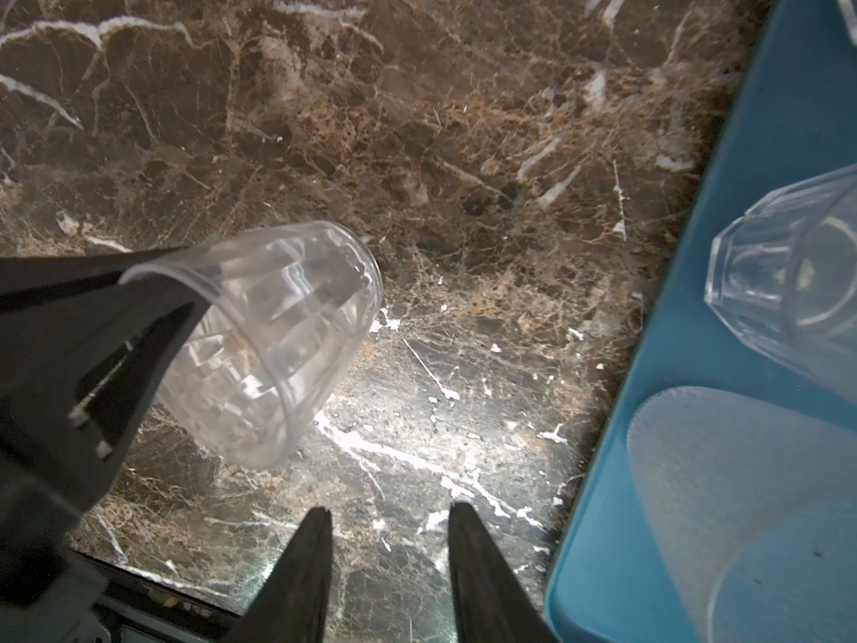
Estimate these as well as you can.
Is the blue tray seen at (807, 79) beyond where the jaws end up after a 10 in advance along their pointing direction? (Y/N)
N
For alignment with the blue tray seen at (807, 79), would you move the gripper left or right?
I'm going with right.
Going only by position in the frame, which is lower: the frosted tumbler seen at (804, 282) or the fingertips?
The fingertips are lower in the frame.
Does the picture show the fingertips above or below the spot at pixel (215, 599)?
In the picture, the fingertips are above the spot at pixel (215, 599).
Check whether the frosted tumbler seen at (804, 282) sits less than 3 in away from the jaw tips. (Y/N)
N
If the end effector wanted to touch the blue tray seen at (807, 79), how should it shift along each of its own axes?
You'd move 6.5 in right, 4.1 in up and 4.2 in forward.
